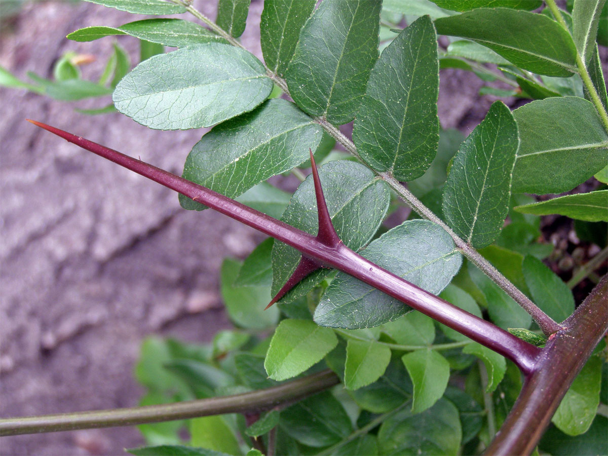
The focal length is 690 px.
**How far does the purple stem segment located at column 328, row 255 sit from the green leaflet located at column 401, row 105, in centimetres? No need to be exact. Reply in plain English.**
The 3D distance between the green leaflet located at column 401, row 105 and the purple stem segment located at column 328, row 255 comes to 3 centimetres.

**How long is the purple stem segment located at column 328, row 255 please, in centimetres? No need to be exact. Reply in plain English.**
Taking its longest dimension, the purple stem segment located at column 328, row 255 measures about 10 centimetres.

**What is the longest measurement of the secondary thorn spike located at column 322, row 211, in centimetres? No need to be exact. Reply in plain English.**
The true length of the secondary thorn spike located at column 322, row 211, not its pixel size, is 2 centimetres.

